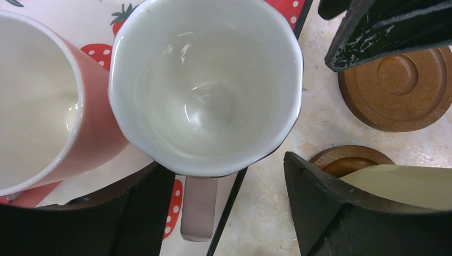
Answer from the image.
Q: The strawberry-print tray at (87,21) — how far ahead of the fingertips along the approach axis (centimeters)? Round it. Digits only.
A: 12
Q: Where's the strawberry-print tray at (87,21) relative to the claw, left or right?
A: left
